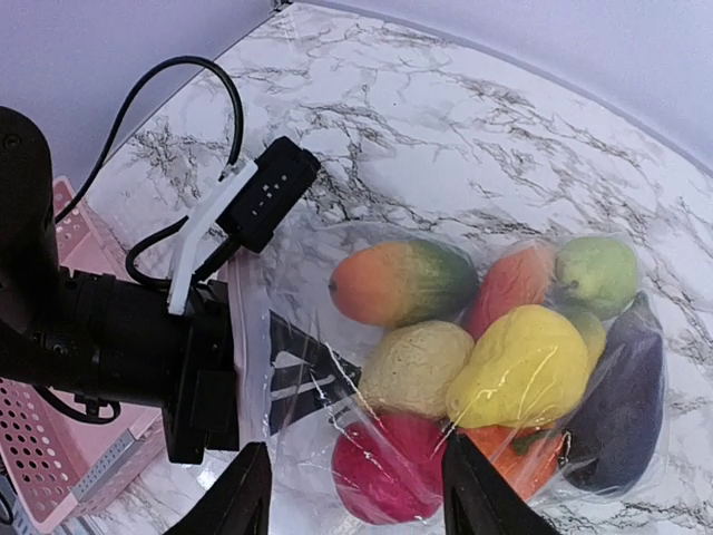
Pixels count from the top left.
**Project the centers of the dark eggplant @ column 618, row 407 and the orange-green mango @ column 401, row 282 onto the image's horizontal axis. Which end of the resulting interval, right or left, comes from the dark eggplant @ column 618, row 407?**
right

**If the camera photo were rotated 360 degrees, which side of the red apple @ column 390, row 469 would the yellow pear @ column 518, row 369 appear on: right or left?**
right

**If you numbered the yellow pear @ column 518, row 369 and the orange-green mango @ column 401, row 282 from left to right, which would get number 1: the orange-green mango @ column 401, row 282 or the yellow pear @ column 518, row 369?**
the orange-green mango

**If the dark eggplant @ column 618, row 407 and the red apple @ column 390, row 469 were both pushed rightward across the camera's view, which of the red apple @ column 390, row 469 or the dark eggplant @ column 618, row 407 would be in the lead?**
the dark eggplant

